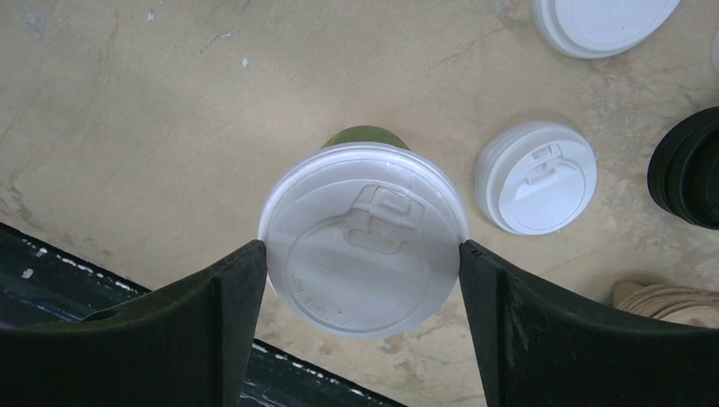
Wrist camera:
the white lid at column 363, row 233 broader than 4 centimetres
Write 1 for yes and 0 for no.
1
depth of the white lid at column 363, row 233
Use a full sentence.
The z-distance from the camera to the white lid at column 363, row 233 is 0.144 metres.
